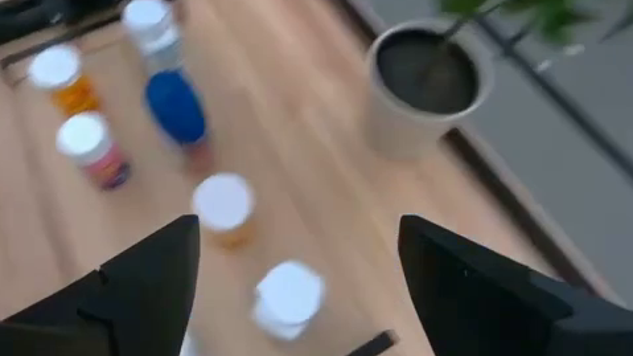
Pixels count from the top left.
If the image is read out row by row starting from the top, is the white bottle near (148, 20) reached after the round white cap near (291, 287)?
[A] no [B] yes
Answer:
A
Does nudging the white bottle near (148, 20) toward the left edge of the picture mean closing in on the round white cap near (291, 287) sideways?
[A] no [B] yes
Answer:
A
After a horizontal flip of the image, would the round white cap near (291, 287) sit on the right side of the white bottle near (148, 20)?
[A] yes [B] no
Answer:
B
